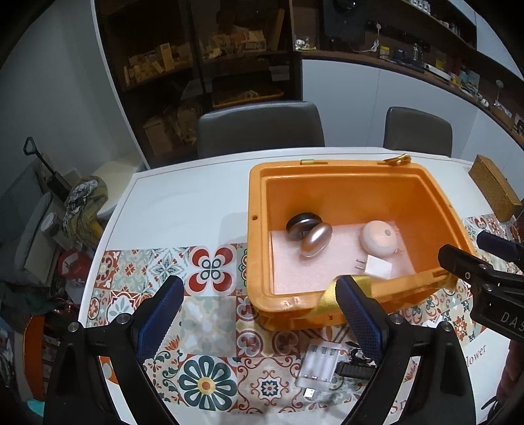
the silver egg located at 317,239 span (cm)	6.4
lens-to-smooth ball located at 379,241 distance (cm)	29.0
